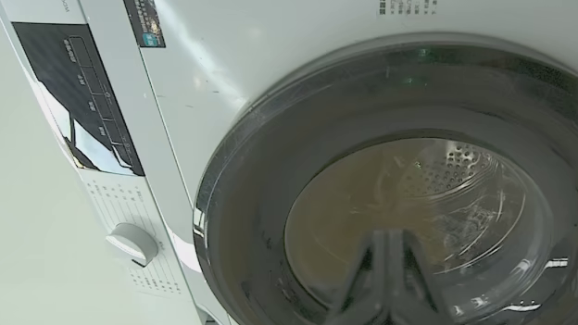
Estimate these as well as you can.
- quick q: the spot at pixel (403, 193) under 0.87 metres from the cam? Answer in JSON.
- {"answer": true}
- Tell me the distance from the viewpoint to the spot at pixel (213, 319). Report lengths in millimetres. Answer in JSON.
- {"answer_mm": 636}
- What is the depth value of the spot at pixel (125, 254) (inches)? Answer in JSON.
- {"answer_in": 22.6}
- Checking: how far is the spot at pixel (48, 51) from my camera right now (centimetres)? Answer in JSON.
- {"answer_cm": 48.5}
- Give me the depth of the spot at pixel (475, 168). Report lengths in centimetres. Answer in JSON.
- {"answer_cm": 49.5}
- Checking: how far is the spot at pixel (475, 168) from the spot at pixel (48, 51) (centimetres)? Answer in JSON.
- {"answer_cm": 44.0}
